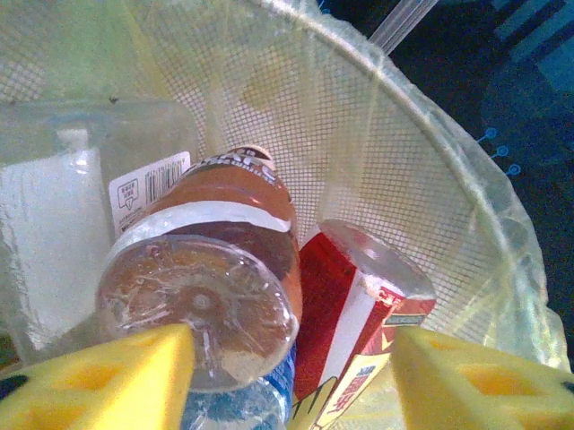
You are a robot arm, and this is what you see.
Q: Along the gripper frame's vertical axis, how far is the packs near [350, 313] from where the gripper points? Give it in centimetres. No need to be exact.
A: Down: 4 cm.
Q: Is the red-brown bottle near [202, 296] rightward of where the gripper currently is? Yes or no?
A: no
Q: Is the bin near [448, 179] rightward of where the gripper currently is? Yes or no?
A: yes
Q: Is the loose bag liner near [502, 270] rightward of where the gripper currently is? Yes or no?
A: yes
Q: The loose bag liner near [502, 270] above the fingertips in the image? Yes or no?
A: Yes.
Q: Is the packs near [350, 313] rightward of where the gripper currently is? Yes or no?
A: yes
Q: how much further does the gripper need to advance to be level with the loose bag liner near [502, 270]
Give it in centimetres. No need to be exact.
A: Approximately 7 cm.
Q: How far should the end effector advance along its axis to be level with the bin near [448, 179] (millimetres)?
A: Approximately 107 mm.
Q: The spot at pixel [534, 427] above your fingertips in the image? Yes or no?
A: No.
